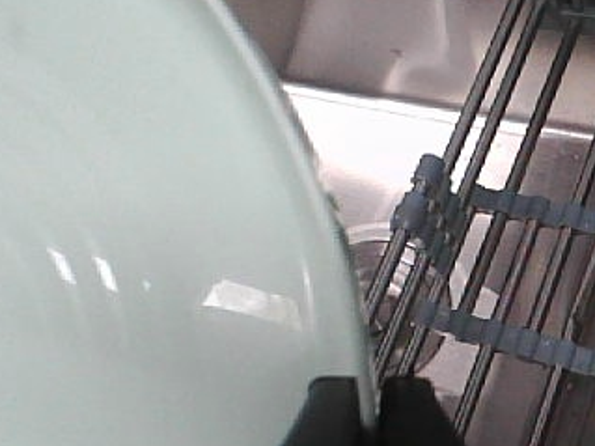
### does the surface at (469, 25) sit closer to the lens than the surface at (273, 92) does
no

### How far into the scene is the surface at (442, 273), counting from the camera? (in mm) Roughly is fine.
I'd estimate 431 millimeters.

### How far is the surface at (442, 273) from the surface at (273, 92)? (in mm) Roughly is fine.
It's about 304 millimeters.

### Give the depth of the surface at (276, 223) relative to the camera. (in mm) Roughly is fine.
That's 146 millimeters.

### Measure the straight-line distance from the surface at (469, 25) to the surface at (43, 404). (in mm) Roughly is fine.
~452 millimeters

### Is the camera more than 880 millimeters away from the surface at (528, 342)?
no

